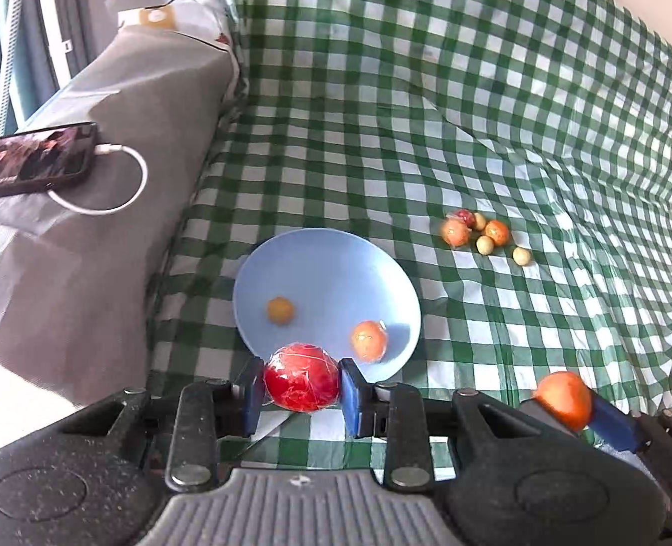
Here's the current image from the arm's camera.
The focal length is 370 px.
Input: Work out how far the phone at pixel (21, 163) is from the camera's viewpoint. (Unit: millimeters)
Output: 217 millimetres
Input: Work out how far the green-and-white checked cloth at pixel (464, 93) is from the camera's viewpoint. (Unit: millimeters)
Output: 635 millimetres
Input: Work out how far the grey armrest at pixel (114, 168) is from the camera's viewpoint. (Unit: millimeters)
Output: 265 millimetres
Input: Work out how far the point at (118, 136) is from the camera's viewpoint. (Unit: millimeters)
Output: 287 millimetres
Input: Work out how far the point at (183, 233) is from the camera's viewpoint. (Unit: millimeters)
Output: 413 millimetres
Input: Work out how far the point at (77, 396) is from the camera's viewpoint. (Unit: millimeters)
Output: 212 millimetres
Input: I'm wondering how far the phone at pixel (21, 163) is from the light blue plate at pixel (314, 273). (Unit: millimeters)
Output: 322 millimetres
Input: Which lies at the greater depth: the light blue plate at pixel (314, 273) or the point at (602, 202)?
Output: the point at (602, 202)
